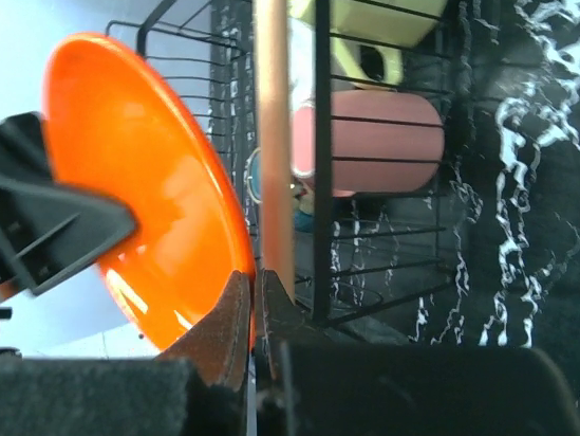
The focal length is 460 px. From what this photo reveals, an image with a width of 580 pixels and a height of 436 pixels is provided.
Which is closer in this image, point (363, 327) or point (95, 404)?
point (95, 404)

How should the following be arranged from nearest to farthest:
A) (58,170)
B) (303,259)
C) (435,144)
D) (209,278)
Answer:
(209,278)
(58,170)
(435,144)
(303,259)

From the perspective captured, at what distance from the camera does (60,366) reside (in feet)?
0.106

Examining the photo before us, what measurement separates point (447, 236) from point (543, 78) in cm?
14.0

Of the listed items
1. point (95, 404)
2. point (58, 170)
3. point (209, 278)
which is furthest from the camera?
point (58, 170)

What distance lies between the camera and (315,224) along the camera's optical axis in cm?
29.1

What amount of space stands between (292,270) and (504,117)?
208mm

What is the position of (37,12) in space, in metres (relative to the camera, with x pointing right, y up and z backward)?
(-0.403, 0.328, -0.700)

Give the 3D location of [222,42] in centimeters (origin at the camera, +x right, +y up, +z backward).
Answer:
(-11.3, 28.8, -74.8)

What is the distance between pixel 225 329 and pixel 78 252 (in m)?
0.177

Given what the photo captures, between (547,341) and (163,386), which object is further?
(547,341)

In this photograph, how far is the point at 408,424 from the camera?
31mm

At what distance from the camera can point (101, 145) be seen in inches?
8.29

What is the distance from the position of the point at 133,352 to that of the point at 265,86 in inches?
16.77

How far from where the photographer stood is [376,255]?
1.547 feet

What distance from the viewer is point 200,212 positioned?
0.189m

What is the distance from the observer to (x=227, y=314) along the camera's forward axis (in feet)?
0.327

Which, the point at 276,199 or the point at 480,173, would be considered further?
the point at 480,173

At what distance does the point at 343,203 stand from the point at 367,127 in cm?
16.1

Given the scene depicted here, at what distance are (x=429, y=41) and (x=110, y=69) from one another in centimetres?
30.6

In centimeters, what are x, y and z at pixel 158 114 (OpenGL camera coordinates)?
(-5.2, 4.1, -17.9)

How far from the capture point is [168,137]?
0.606ft

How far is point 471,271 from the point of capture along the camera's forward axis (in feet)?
1.240
